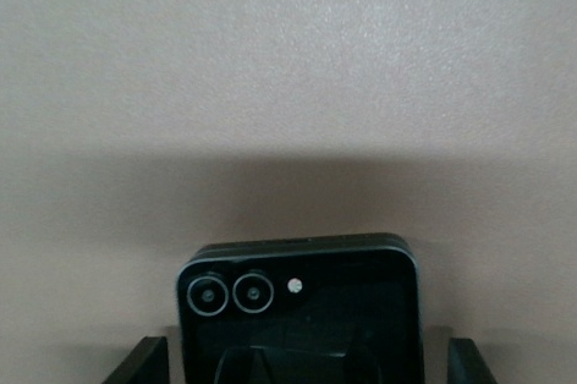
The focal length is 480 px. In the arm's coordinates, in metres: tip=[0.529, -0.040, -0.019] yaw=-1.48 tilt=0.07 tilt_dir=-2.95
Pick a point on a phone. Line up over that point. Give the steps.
Phone: at (301, 333)
Going straight down, the gripper lands at: (309, 349)
Gap right in the image ≈ 0.000 m
Gap up in the image ≈ 0.024 m
Image right, in the arm's axes = (cos(yaw), sin(yaw)) = (cos(-1.48), sin(-1.48)) = (0.091, -0.996)
Image up, in the arm's axes = (-sin(yaw), cos(yaw)) = (0.996, 0.091)
Move = gap right × image right + gap up × image up = 0.000 × (0.091, -0.996) + 0.024 × (0.996, 0.091) = (0.024, 0.002) m
Goal = tip + move = (0.529, -0.040) + (0.024, 0.002) = (0.553, -0.038) m
Length of the move = √(0.024² + 0.002²) = 0.024 m
Lined up before the move (within 0.02 m)? 0.024 ≥ 0.02, so no
